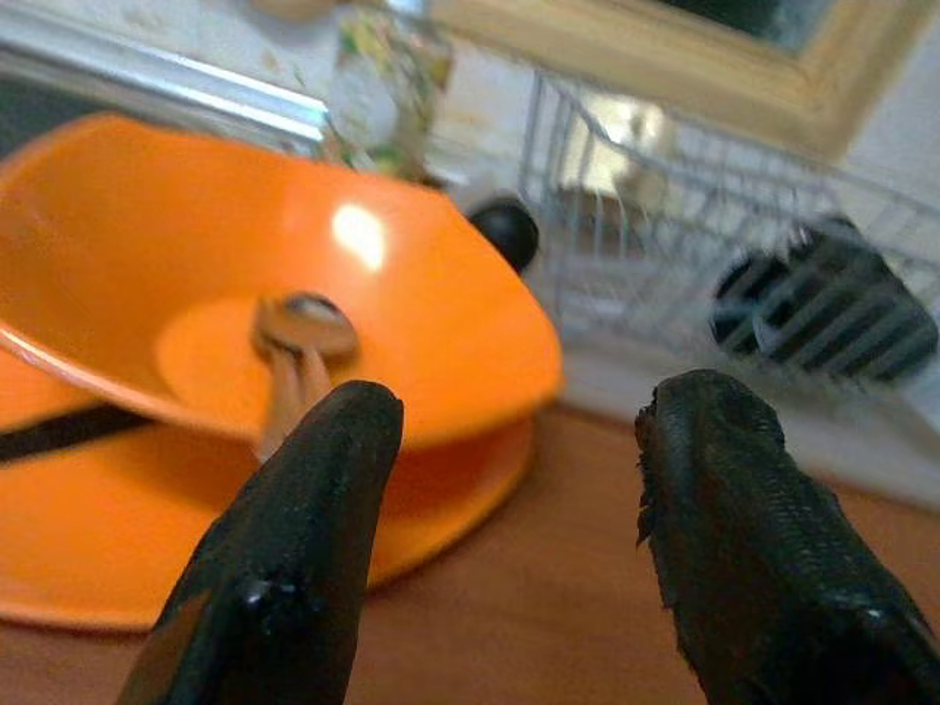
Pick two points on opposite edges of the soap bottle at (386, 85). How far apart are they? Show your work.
Actual size ≈ 7.7 cm
Edge pixels: (334, 77), (441, 94)
Size in the image = sqrt((441 - 334)^2 + (94 - 77)^2) = 108 px
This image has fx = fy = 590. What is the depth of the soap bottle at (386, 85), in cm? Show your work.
Depth = focal length * actual size / size in the image = 590 * 7.7 / 108 = 42.1 cm
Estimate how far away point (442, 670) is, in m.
0.169
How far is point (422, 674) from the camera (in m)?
0.166
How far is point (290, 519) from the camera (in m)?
0.064
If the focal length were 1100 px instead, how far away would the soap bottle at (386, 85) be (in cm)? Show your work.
Depth = focal length * actual size / size in the image = 1100 * 7.7 / 108 = 78.4 cm
